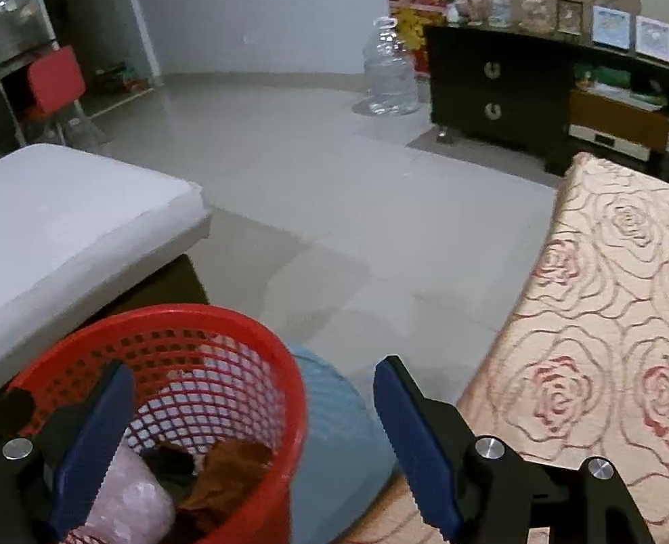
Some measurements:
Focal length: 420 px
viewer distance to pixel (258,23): 2.22 m
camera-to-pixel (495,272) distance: 0.95 m
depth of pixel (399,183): 1.30 m
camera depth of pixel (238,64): 2.56 m
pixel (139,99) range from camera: 3.01 m
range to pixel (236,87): 2.55 m
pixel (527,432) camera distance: 0.24 m
